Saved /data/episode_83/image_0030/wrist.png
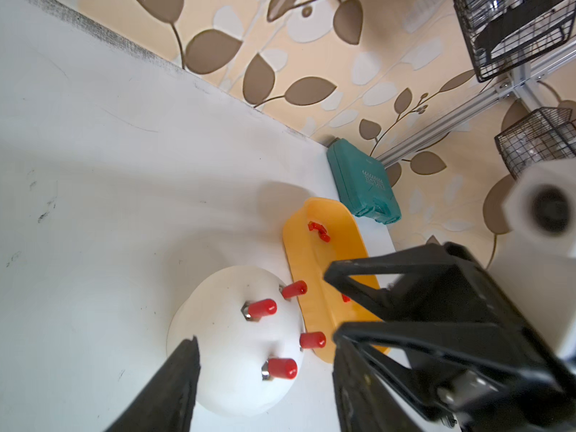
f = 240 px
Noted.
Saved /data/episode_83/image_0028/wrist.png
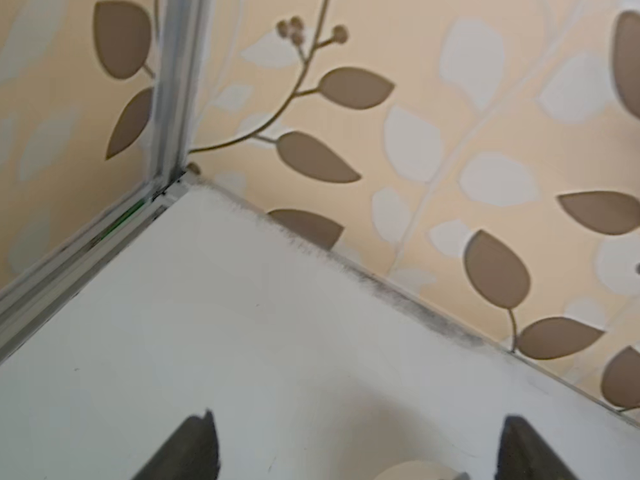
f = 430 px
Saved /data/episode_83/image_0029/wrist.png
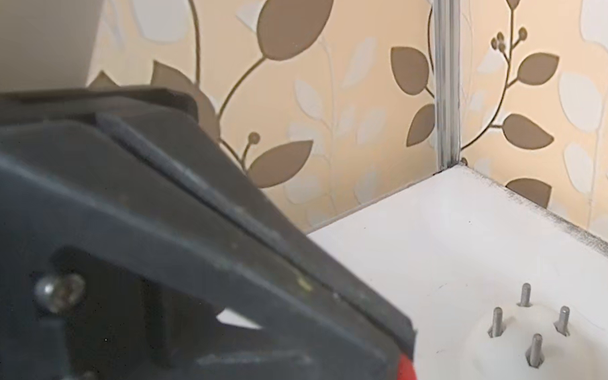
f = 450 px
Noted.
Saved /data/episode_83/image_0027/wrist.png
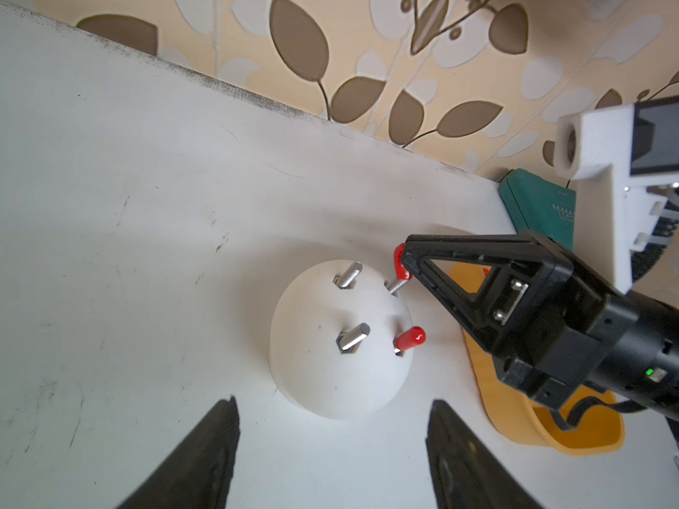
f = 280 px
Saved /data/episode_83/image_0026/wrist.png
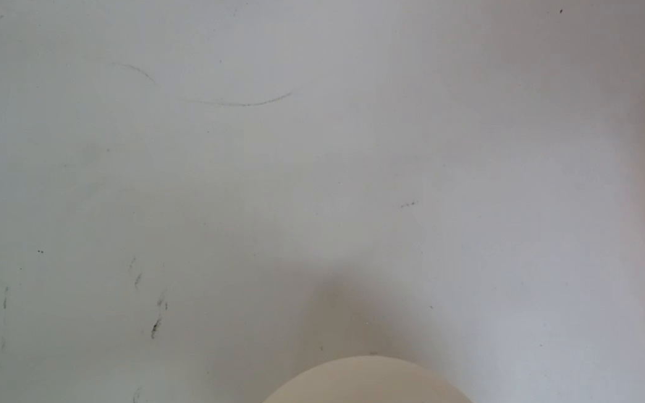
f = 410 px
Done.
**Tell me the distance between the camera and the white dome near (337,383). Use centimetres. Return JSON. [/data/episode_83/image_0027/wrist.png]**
{"answer_cm": 18.6}

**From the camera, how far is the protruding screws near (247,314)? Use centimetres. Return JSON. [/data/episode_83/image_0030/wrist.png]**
{"answer_cm": 17.7}

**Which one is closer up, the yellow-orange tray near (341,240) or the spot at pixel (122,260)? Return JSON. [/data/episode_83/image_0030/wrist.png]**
{"answer": "spot at pixel (122,260)"}

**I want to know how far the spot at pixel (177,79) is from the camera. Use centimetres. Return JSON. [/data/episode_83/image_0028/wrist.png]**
{"answer_cm": 48.5}

